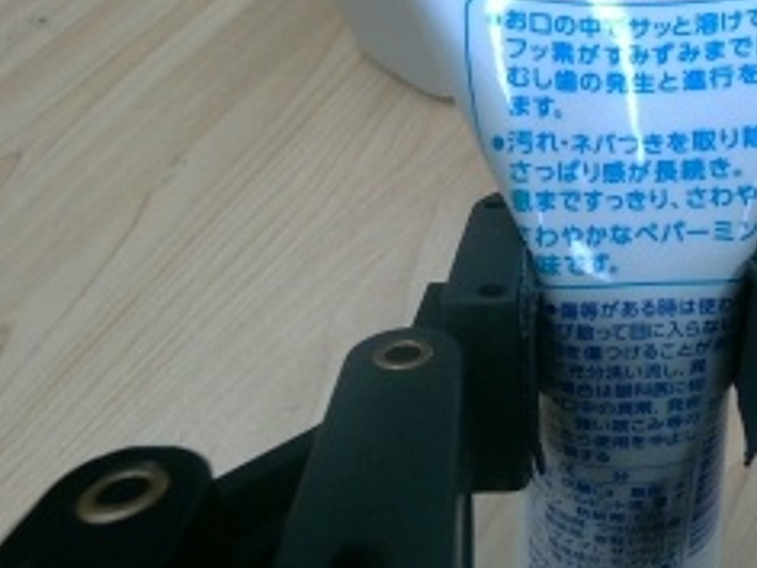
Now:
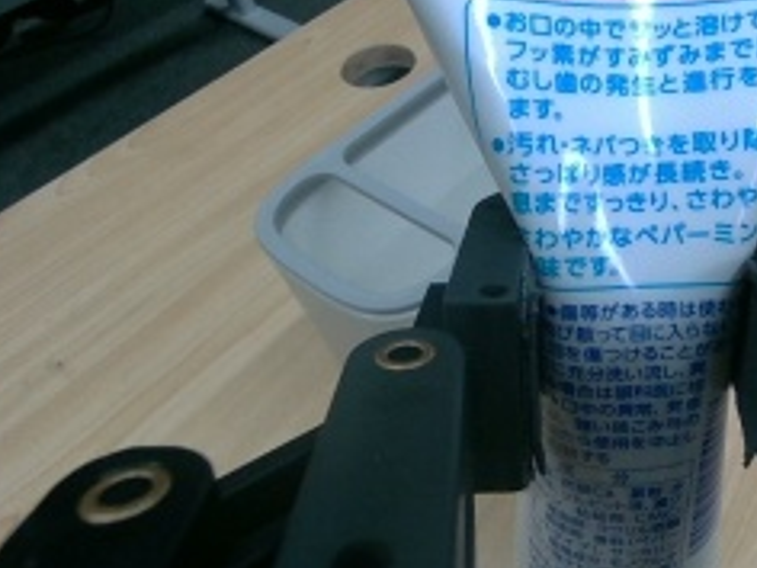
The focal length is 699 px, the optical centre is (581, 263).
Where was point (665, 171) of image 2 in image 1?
moved
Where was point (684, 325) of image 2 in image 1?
moved
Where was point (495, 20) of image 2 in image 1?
moved
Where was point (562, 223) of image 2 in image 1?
moved
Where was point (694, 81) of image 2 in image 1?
moved
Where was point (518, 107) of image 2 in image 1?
moved
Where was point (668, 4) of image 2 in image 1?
moved
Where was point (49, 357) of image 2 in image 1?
[33, 14]
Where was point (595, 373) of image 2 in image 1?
moved
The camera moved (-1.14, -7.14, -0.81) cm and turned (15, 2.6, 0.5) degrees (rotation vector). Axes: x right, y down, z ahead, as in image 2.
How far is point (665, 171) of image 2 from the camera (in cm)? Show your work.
Same point in image 1: it moved, so can't triangulate
Estimated depth ≈ 8.9 cm
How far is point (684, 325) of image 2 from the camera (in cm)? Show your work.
Same point in image 1: it moved, so can't triangulate
Estimated depth ≈ 9.5 cm
